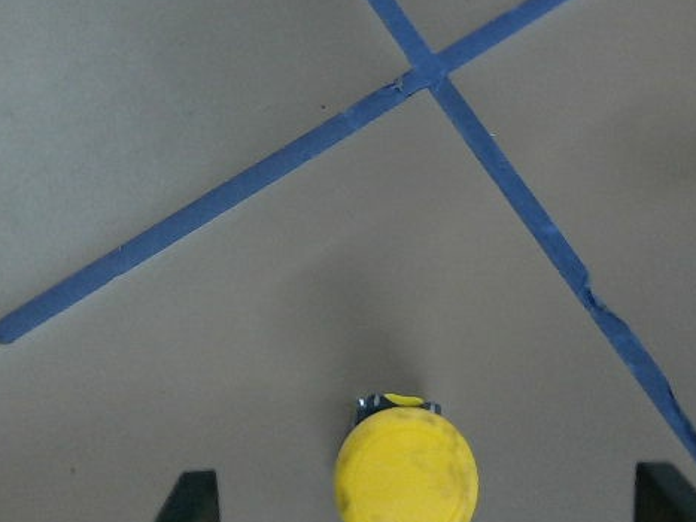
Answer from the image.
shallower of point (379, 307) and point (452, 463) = Point (452, 463).
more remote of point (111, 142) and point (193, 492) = Point (111, 142).
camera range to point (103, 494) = 25.5 centimetres.
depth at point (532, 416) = 25.8 centimetres.
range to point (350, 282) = 26.6 centimetres.
